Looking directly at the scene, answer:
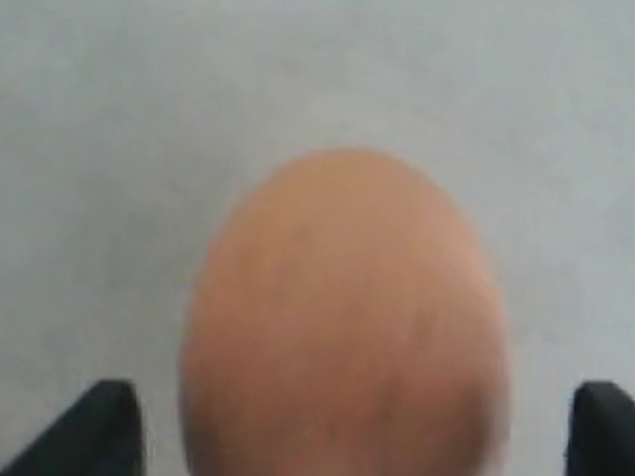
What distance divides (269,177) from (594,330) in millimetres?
58

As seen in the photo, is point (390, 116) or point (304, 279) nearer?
point (304, 279)

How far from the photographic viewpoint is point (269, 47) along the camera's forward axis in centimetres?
15.5

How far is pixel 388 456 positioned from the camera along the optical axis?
12.2 cm

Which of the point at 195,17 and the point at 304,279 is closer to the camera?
the point at 304,279

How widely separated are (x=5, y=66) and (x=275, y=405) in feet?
0.220

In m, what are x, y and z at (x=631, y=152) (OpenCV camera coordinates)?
(0.050, -0.014, 0.162)

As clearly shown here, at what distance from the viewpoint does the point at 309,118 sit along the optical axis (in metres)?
0.157

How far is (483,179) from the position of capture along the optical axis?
0.161 metres

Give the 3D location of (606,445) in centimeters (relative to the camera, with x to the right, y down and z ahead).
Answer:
(3.1, 2.2, 11.1)

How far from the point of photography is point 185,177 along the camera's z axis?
157 mm

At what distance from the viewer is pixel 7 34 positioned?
15.1cm

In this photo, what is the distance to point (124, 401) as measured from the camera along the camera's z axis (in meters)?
0.113

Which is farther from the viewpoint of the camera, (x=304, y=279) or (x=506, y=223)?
(x=506, y=223)

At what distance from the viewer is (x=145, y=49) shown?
6.03 inches

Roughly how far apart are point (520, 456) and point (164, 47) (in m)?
0.086

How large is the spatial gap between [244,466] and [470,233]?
0.054m

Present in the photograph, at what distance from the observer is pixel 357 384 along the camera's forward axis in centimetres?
12.2

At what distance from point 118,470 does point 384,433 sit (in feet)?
0.102

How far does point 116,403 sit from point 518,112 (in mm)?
80

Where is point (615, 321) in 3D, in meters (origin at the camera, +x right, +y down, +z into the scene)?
(0.048, 0.014, 0.166)
